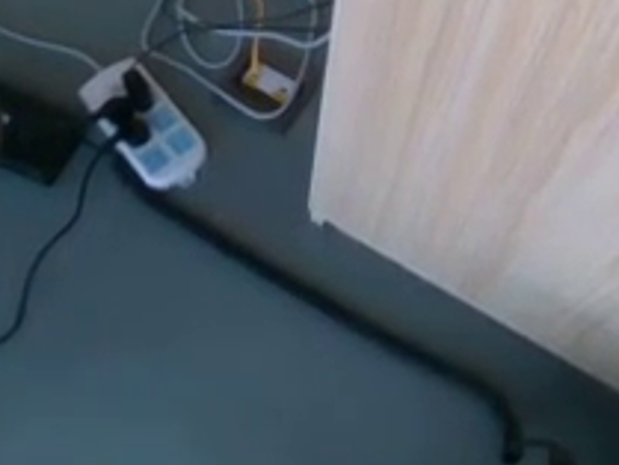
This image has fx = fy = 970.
| the spot at pixel (475,422) camera range (centimetres) | 105 |
| the spot at pixel (534,442) camera range (centimetres) | 103 |
| sensor-to-spot at pixel (333,51) distance (centimetres) | 78 |
| the spot at pixel (232,111) depth estimate (centimetres) | 116 |
